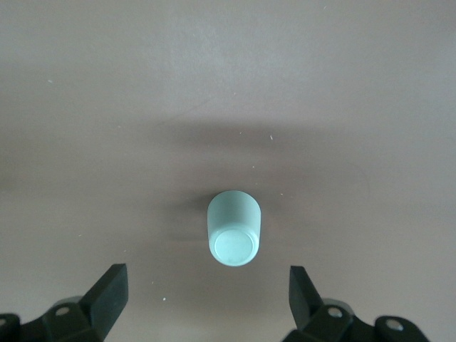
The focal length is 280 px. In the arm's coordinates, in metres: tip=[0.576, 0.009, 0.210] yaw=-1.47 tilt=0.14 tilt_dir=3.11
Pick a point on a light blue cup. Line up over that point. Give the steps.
Light blue cup: pixel (233, 210)
Going straight down, the gripper lands at: (222, 177)
Error right in the picture ≈ 0.014 m
Error up in the picture ≈ -0.027 m
Picture right, in the arm's axes = (cos(yaw), sin(yaw)) = (cos(-1.47), sin(-1.47)) = (0.101, -0.995)
Picture up, in the arm's axes = (-sin(yaw), cos(yaw)) = (0.995, 0.101)
Move = error right × picture right + error up × picture up = 0.014 × (0.101, -0.995) + (-0.027) × (0.995, 0.101) = (-0.025, -0.017) m
Target = tip + move = (0.576, 0.009) + (-0.025, -0.017) = (0.551, -0.008) m
Distance to move = √((-0.025)² + (-0.017)²) = 0.030 m
Lined up before moving (within 0.02 m)? 0.030 ≥ 0.02, so no
